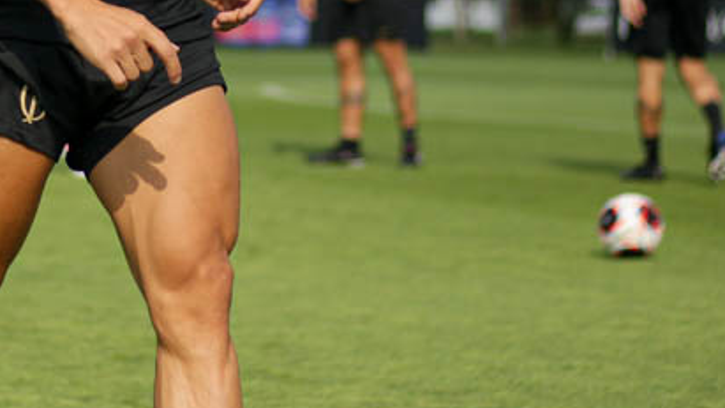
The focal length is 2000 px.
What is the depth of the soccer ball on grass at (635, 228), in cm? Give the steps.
Endpoints: (597, 225), (664, 225)
Actual size ≈ 30.8 cm
Size in the image = 664 - 597 = 67 px
Depth = focal length × actual size / size in the image = 2000 × 30.8 / 67 = 919.4 cm
